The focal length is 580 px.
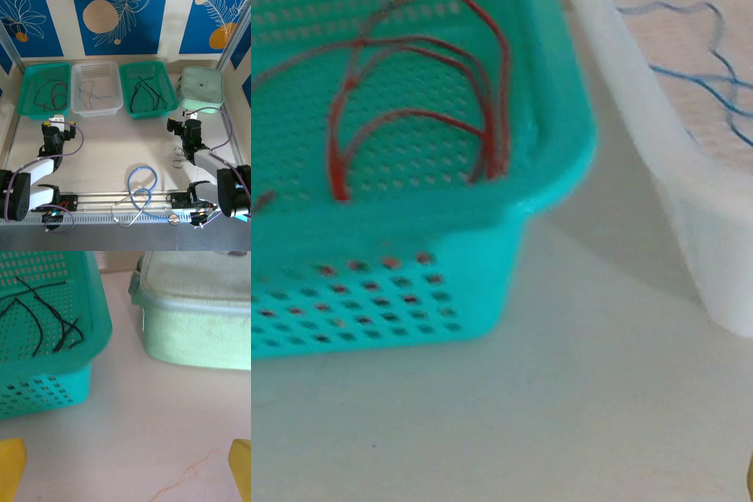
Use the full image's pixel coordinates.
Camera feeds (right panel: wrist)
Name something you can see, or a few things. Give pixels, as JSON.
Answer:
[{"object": "red cable", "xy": [448, 120]}, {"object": "thin blue-grey cable", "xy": [728, 101]}]

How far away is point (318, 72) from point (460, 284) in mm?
290

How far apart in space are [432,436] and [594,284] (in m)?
0.10

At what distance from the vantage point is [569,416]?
211 mm

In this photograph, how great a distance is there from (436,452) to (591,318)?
0.08 metres

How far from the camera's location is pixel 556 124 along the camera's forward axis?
6.16 inches

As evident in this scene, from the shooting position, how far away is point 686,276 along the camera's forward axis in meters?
0.25

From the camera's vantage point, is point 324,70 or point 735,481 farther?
point 324,70

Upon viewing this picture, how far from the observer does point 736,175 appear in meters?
0.14

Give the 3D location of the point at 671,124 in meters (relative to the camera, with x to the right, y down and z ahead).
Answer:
(0.044, -0.033, 0.153)

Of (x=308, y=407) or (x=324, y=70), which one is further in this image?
(x=324, y=70)

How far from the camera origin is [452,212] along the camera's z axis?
136mm

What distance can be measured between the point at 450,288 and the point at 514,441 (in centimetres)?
6.4

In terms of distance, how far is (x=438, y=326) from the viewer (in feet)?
0.69

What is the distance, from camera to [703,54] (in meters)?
0.36

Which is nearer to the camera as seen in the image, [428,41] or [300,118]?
[300,118]

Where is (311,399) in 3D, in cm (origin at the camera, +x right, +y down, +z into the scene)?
(-7.7, 6.0, 22.6)

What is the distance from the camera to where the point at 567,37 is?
0.19 metres
